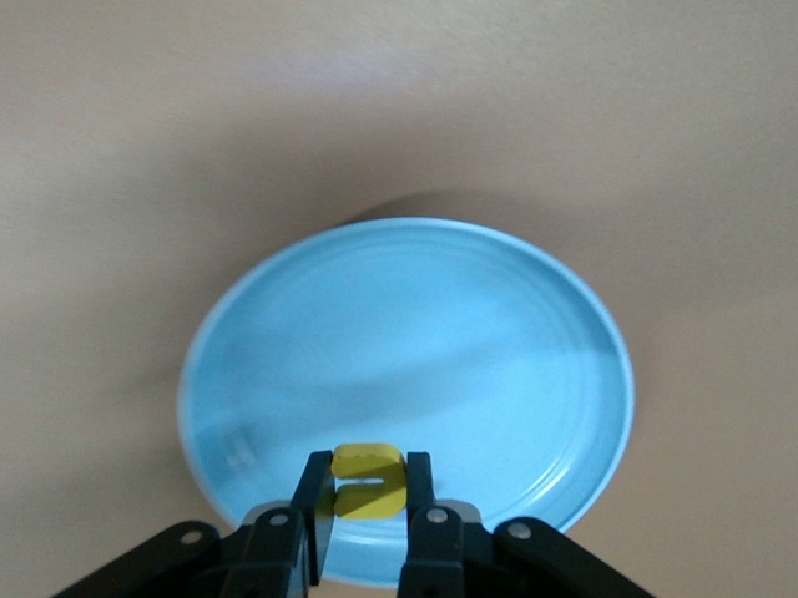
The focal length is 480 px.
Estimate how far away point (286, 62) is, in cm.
17.6
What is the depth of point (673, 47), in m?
0.177
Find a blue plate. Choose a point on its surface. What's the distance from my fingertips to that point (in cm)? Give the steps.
Where the fingertips would meet: pixel (369, 476), depth ≈ 16.4 cm
Blue plate: pixel (439, 336), depth ≈ 21.9 cm
Ahead = object depth - fingertip depth = 21.9 - 16.4 = 5.5 cm
Right of the fingertips ≈ 2.8 cm
Down from the fingertips ≈ -4.3 cm
Total distance = √(ahead² + right² + down²) = √(5.5² + 2.8² + (-4.3)²) = 7.5 cm
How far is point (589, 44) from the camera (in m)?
0.176
